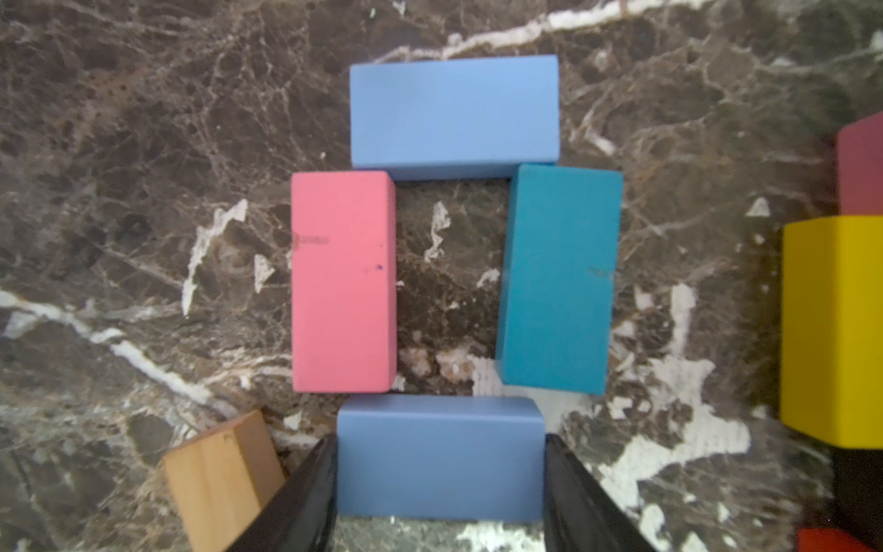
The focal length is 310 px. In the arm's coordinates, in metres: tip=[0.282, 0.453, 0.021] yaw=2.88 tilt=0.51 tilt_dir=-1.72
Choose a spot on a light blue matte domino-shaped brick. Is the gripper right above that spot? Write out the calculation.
Light blue matte domino-shaped brick: at (440, 456)
Spot straight below the gripper: (439, 453)
Offset right in the picture ≈ 0.000 m
Offset up in the picture ≈ 0.002 m
Picture right, in the arm's axes = (cos(yaw), sin(yaw)) = (cos(2.88), sin(2.88)) = (-0.966, 0.259)
Picture up, in the arm's axes = (-sin(yaw), cos(yaw)) = (-0.259, -0.966)
Move = offset right × picture right + offset up × picture up = 0.000 × (-0.966, 0.259) + 0.002 × (-0.259, -0.966) = (-0.001, -0.002) m
Goal = tip + move = (0.282, 0.453) + (-0.001, -0.002) = (0.281, 0.451) m
Distance to move = √((-0.001)² + (-0.002)²) = 0.002 m
Lined up (within 0.02 m)? 0.002 < 0.02, so yes
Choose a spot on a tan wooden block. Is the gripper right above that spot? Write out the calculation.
Tan wooden block: at (220, 473)
Spot straight below the gripper: (439, 453)
Offset right in the picture ≈ -0.065 m
Offset up in the picture ≈ -0.005 m
Picture right, in the arm's axes = (cos(yaw), sin(yaw)) = (cos(2.88), sin(2.88)) = (-0.966, 0.259)
Picture up, in the arm's axes = (-sin(yaw), cos(yaw)) = (-0.259, -0.966)
Move = offset right × picture right + offset up × picture up = -0.065 × (-0.966, 0.259) + (-0.005) × (-0.259, -0.966) = (0.064, -0.012) m
Goal = tip + move = (0.282, 0.453) + (0.064, -0.012) = (0.346, 0.441) m
Distance to move = √(0.064² + (-0.012)²) = 0.065 m
Lined up (within 0.02 m)? 0.065 ≥ 0.02, so no
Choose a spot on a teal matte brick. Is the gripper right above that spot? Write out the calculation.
Teal matte brick: at (559, 279)
Spot straight below the gripper: (439, 453)
Offset right in the picture ≈ 0.034 m
Offset up in the picture ≈ 0.050 m
Picture right, in the arm's axes = (cos(yaw), sin(yaw)) = (cos(2.88), sin(2.88)) = (-0.966, 0.259)
Picture up, in the arm's axes = (-sin(yaw), cos(yaw)) = (-0.259, -0.966)
Move = offset right × picture right + offset up × picture up = 0.034 × (-0.966, 0.259) + 0.050 × (-0.259, -0.966) = (-0.046, -0.039) m
Goal = tip + move = (0.282, 0.453) + (-0.046, -0.039) = (0.236, 0.414) m
Distance to move = √((-0.046)² + (-0.039)²) = 0.060 m
Lined up (within 0.02 m)? 0.060 ≥ 0.02, so no
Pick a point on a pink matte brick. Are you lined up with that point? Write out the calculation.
Pink matte brick: at (342, 282)
Spot straight below the gripper: (439, 453)
Offset right in the picture ≈ -0.028 m
Offset up in the picture ≈ 0.048 m
Picture right, in the arm's axes = (cos(yaw), sin(yaw)) = (cos(2.88), sin(2.88)) = (-0.966, 0.259)
Picture up, in the arm's axes = (-sin(yaw), cos(yaw)) = (-0.259, -0.966)
Move = offset right × picture right + offset up × picture up = -0.028 × (-0.966, 0.259) + 0.048 × (-0.259, -0.966) = (0.015, -0.054) m
Goal = tip + move = (0.282, 0.453) + (0.015, -0.054) = (0.297, 0.399) m
Distance to move = √(0.015² + (-0.054)²) = 0.056 m
Lined up (within 0.02 m)? 0.056 ≥ 0.02, so no
